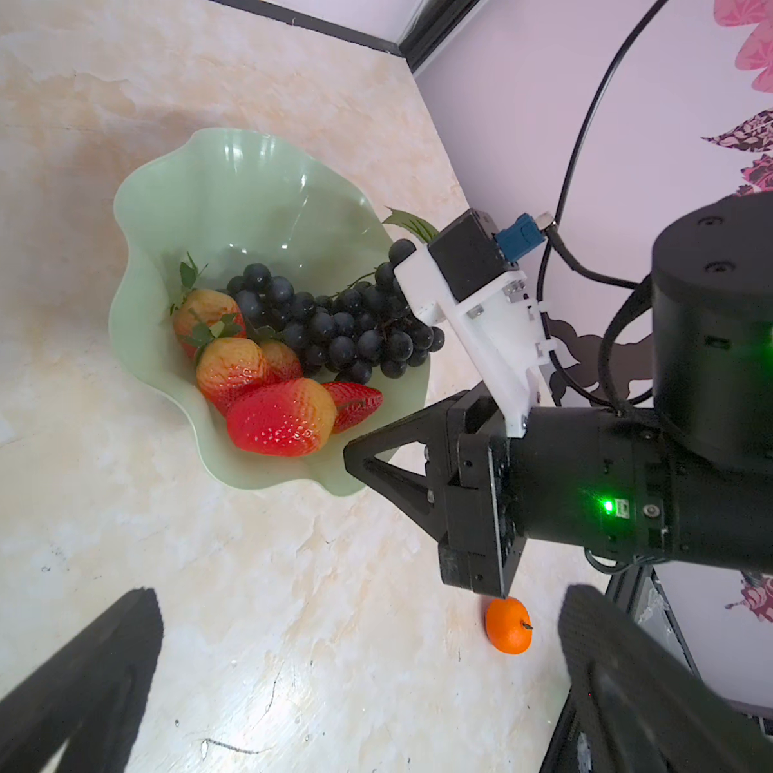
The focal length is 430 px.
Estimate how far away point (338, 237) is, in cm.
34.5
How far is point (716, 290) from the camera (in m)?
0.113
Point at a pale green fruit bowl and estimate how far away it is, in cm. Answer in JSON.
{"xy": [236, 200], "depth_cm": 29.4}
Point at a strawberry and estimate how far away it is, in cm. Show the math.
Position in the image: (279, 422)
Opposite edges: (229, 433), (335, 409)
Span in the image = √((335 − 229)² + (433 − 409)²) = 109 px
Physical span ≈ 6.2 cm
Depth = focal length × physical span ÷ span in the image = 430 × 6.2 ÷ 109 = 24.5 cm
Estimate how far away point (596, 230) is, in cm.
56.6
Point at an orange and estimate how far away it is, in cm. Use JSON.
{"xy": [507, 621], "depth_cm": 37.5}
